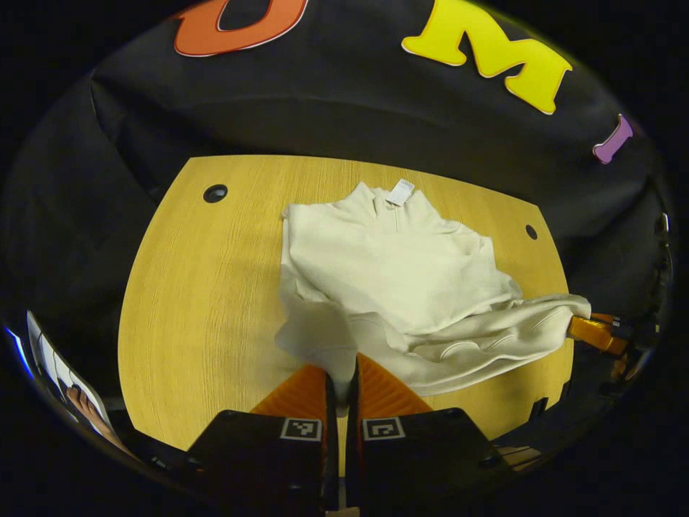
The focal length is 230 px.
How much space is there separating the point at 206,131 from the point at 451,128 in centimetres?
55.0

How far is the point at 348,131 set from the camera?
1.370 ft

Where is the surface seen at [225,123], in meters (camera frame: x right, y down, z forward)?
(-0.261, -0.343, 0.374)

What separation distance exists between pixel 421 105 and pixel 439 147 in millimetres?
130

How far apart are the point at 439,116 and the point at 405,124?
7.7cm

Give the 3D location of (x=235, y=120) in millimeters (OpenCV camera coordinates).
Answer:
(-235, -343, 372)

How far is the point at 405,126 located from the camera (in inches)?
15.48

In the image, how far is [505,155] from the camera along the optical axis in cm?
41.5

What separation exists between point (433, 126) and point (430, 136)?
31mm

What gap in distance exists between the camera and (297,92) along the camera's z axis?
320mm

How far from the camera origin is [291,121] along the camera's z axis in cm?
39.1

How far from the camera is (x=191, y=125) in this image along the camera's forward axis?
0.358m

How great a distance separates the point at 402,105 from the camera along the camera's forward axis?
0.344m

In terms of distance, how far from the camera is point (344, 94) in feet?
1.075

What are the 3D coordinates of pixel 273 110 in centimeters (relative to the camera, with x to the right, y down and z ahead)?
(-14.4, -34.4, 35.9)

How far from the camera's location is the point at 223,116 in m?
0.356

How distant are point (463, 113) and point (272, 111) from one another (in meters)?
0.390
